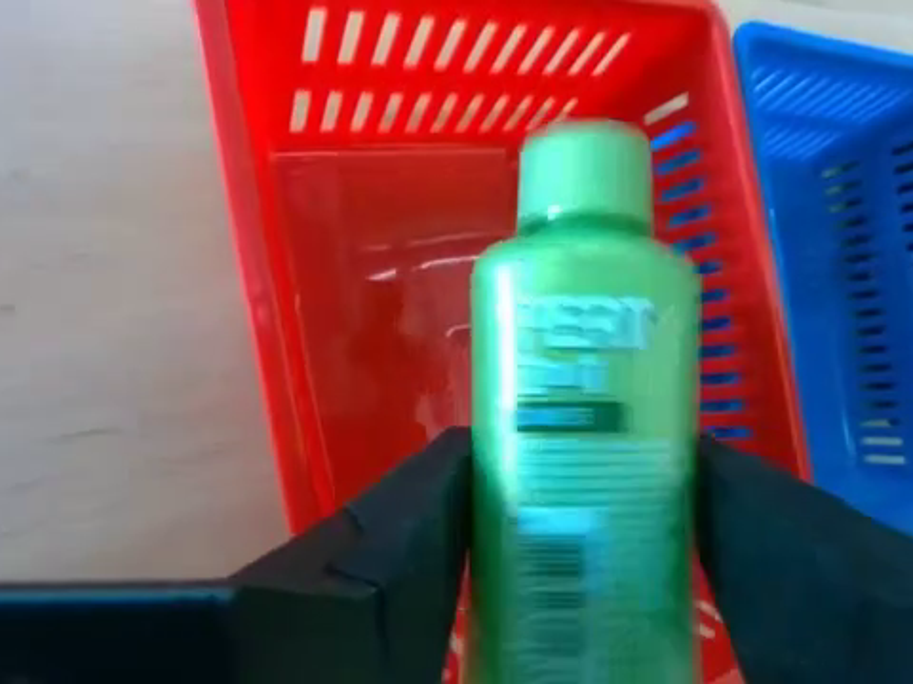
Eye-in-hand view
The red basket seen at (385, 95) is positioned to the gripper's left.
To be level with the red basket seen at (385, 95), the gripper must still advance 59 millimeters.
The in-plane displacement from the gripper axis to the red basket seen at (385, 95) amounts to 43 millimeters left and 62 millimeters up.
